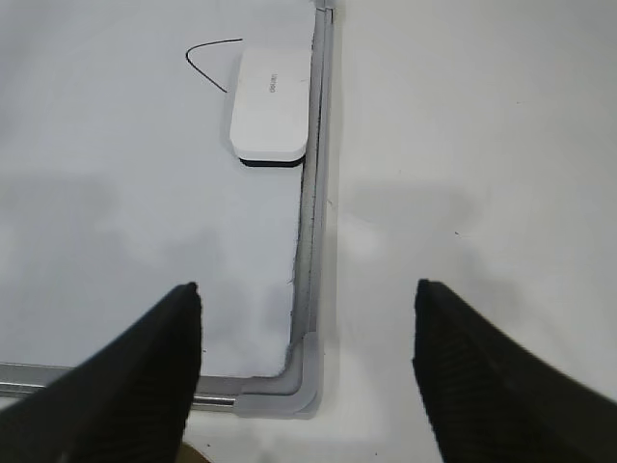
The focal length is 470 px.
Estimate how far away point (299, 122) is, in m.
0.37
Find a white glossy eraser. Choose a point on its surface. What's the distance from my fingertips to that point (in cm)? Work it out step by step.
Where the fingertips would meet: pixel (306, 313), depth: about 12.1 cm
White glossy eraser: pixel (268, 134), depth: about 36.7 cm
Forward = object depth - fingertip depth = 36.7 - 12.1 = 24.6 cm
Right of the fingertips: about -3.2 cm
Down from the fingertips: about -8.7 cm
Total distance = sqrt(forward^2 + right^2 + down^2) = sqrt(24.6^2 + (-3.2)^2 + (-8.7)^2) = 26.3 cm
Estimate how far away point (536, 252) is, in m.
0.35
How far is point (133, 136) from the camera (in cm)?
40.2
